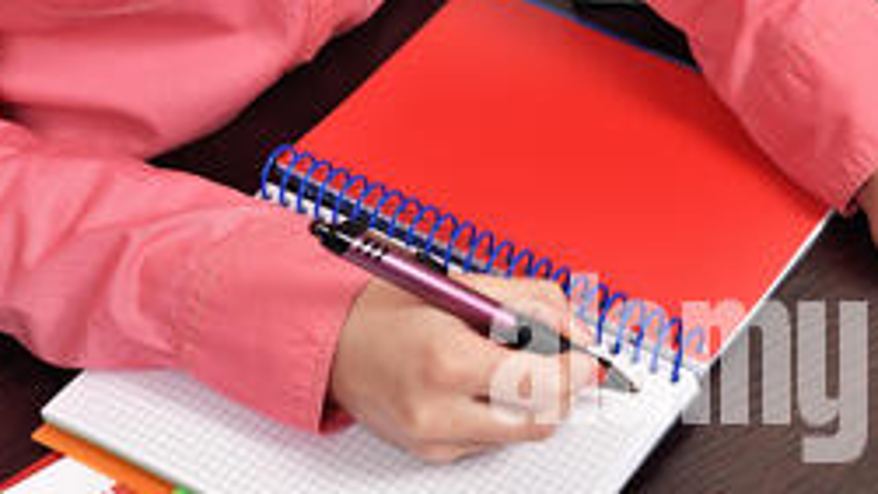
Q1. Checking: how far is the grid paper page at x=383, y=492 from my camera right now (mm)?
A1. 855 mm

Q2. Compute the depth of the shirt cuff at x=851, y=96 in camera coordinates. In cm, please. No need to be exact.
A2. 95 cm

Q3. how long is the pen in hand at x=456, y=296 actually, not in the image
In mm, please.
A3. 145 mm

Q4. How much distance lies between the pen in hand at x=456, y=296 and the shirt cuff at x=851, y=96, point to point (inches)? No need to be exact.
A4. 9 in

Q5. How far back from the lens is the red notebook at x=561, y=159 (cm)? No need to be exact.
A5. 95 cm

